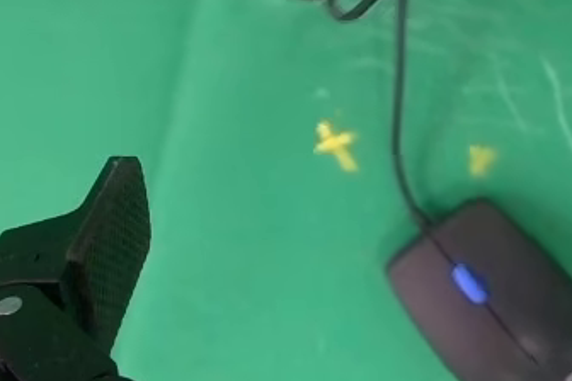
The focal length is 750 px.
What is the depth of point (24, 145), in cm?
25.7
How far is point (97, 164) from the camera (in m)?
0.263
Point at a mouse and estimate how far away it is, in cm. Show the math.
Pixel: (504, 315)
Edges: (447, 366), (556, 263)
Span in the image = sqrt((556 - 447)^2 + (366 - 263)^2) = 150 px
Actual span ≈ 6.1 cm
Distance from the camera = focal length * actual span / span in the image = 750 * 6.1 / 150 = 30.5 cm
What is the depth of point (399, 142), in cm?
27.7
